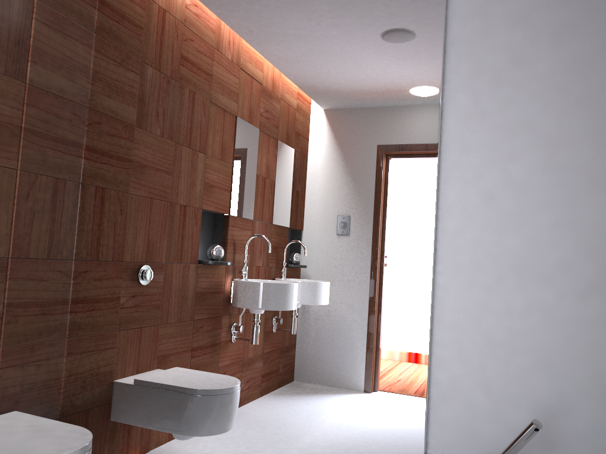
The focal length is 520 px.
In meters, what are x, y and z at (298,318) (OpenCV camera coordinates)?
(-0.01, 0.31, 1.76)

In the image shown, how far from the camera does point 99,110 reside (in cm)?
216

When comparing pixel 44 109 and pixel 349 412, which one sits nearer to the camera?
pixel 349 412

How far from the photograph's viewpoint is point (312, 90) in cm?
181

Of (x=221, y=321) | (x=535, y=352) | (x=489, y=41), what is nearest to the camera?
(x=535, y=352)

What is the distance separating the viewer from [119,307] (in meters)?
2.04

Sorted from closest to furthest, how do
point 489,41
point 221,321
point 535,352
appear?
1. point 535,352
2. point 489,41
3. point 221,321

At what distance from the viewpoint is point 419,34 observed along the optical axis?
5.54ft

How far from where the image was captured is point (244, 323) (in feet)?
6.01

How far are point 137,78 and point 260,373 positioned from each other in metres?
1.25

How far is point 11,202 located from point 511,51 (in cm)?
176

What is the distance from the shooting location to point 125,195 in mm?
2074

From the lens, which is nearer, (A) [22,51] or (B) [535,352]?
(B) [535,352]

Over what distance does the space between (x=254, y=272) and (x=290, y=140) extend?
1.56ft

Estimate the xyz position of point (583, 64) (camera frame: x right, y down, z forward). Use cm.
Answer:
(81, -47, 152)

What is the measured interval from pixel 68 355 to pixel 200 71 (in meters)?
1.25

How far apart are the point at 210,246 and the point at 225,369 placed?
17.2 inches

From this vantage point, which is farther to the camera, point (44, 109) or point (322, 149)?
point (44, 109)

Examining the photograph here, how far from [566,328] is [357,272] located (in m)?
0.62

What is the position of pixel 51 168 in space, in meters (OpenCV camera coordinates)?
(-0.97, -0.23, 2.02)

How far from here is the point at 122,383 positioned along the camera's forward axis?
200 cm

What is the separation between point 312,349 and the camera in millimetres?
1732

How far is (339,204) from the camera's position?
5.71 feet
